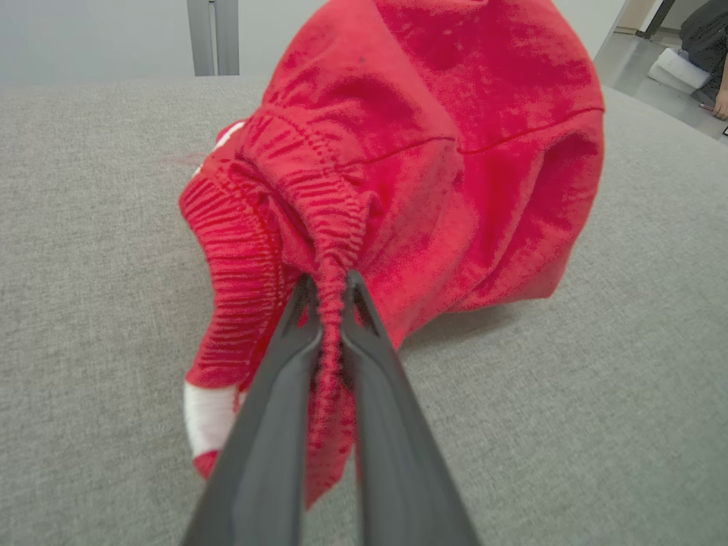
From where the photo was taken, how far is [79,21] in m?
0.455

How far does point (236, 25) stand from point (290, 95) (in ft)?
1.940

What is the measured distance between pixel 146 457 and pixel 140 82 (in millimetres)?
319

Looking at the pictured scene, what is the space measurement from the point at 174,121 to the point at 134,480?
23.2 cm

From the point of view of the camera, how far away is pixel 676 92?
2326 millimetres

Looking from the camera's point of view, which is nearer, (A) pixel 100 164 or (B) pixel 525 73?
(B) pixel 525 73

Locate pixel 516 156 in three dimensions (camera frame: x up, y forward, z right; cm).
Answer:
(4.3, 14.2, 5.6)

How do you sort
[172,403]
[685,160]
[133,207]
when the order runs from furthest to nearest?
[685,160] > [133,207] > [172,403]

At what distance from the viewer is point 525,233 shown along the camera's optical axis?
16.2 centimetres

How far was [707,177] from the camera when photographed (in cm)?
37.1

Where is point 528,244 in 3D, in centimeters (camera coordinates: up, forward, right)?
(1.2, 16.2, 6.8)

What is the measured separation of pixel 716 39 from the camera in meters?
2.043

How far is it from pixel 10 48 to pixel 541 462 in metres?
0.735

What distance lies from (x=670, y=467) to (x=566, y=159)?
138 mm

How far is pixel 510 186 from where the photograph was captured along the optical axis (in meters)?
0.145

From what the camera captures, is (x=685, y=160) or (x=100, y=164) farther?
(x=685, y=160)

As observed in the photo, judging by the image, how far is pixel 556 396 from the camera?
0.559ft

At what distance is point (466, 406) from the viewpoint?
0.512 ft

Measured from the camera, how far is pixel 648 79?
242.9cm

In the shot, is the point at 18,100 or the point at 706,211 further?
the point at 706,211

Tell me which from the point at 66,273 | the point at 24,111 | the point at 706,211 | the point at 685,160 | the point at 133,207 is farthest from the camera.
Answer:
the point at 685,160

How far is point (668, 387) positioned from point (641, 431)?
1.35 inches

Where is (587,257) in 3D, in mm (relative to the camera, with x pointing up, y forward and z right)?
(10, 234, 132)
